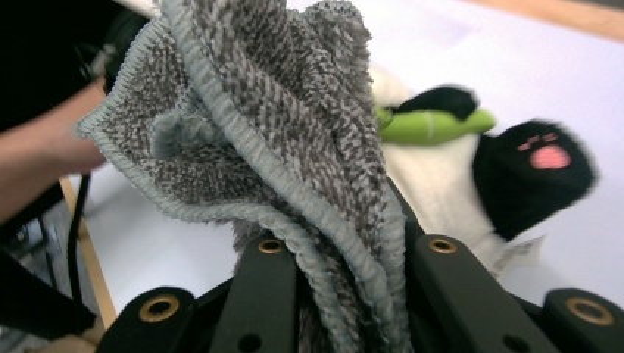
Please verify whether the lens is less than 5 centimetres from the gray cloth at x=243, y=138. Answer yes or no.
no
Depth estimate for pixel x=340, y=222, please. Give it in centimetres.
7.3 centimetres
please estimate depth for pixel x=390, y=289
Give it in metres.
0.073 metres
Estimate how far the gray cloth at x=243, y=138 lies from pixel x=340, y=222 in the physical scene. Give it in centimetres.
3.0 centimetres
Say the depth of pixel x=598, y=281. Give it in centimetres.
20.4 centimetres
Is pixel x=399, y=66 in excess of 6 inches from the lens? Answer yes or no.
yes
